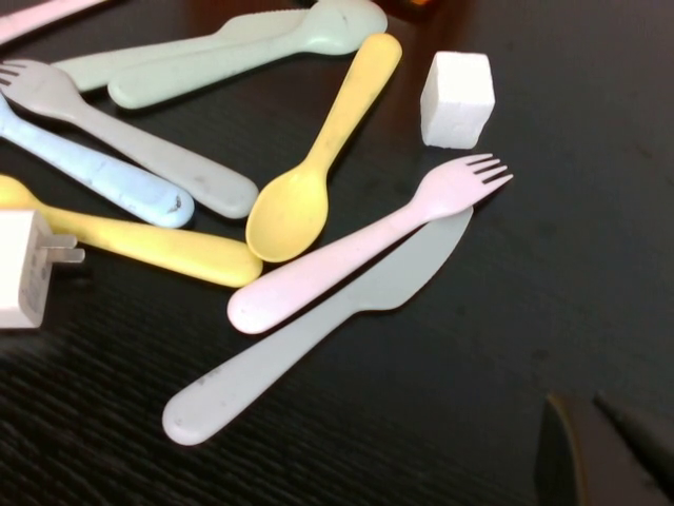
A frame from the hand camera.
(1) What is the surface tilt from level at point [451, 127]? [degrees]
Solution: around 87 deg
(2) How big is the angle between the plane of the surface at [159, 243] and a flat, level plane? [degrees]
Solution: around 5 deg
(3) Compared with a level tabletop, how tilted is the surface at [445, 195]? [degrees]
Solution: around 9 deg
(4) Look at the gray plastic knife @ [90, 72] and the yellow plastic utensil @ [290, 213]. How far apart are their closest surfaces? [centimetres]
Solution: around 3.8 cm
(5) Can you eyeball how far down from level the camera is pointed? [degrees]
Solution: around 61 deg
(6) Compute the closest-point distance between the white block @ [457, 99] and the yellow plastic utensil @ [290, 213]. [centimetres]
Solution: around 2.0 cm
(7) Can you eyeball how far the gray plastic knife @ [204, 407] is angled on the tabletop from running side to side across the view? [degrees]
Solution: around 39 deg
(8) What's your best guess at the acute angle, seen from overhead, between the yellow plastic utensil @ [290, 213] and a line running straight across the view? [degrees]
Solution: around 67 deg
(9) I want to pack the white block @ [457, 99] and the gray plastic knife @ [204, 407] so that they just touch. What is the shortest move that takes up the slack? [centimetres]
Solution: around 3.8 cm
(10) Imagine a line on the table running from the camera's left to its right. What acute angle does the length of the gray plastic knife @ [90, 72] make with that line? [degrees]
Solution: around 26 deg
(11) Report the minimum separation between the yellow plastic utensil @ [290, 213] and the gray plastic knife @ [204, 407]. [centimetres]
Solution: around 2.3 cm
